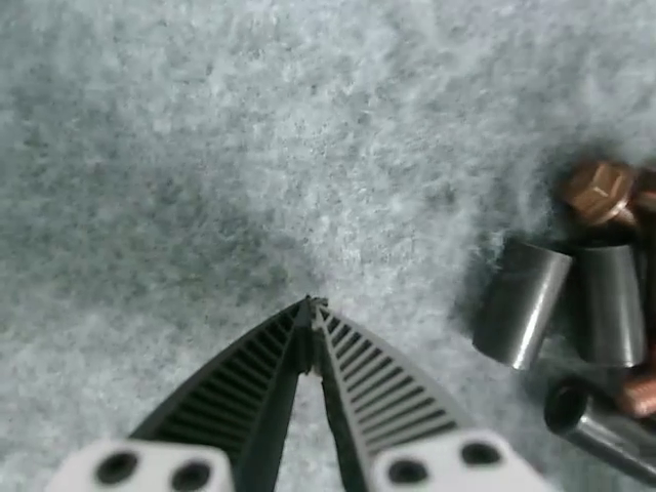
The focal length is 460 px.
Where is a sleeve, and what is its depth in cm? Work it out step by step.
Pixel: (520, 303)
Endpoints: (496, 359), (540, 247)
Size in the image = sqrt((540 - 496)^2 + (359 - 247)^2) = 120 px
Real size: about 3.3 cm
Depth = focal length * real size / size in the image = 460 * 3.3 / 120 = 12.7 cm
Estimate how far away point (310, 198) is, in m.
0.134
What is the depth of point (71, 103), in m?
0.133
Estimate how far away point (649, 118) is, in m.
0.130
